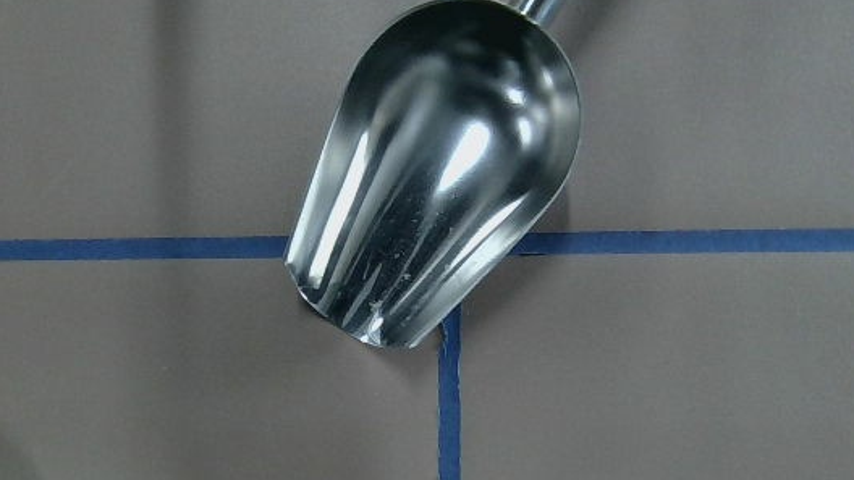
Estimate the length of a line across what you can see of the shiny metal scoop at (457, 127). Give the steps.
Physical span ≈ 14.7 cm
Opposite edges: (377, 346), (503, 5)
Span in pixels = √((503 − 377)² + (346 − 5)²) = 364 px
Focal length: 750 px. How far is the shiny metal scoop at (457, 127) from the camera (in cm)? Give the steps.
Distance from the camera = focal length × physical span ÷ span in pixels = 750 × 14.7 ÷ 364 = 30.3 cm
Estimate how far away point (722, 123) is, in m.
0.327
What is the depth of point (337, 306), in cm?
33.2
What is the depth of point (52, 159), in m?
0.355
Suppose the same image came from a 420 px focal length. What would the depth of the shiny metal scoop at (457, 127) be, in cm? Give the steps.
Distance from the camera = focal length × physical span ÷ span in pixels = 420 × 14.7 ÷ 364 = 17.0 cm
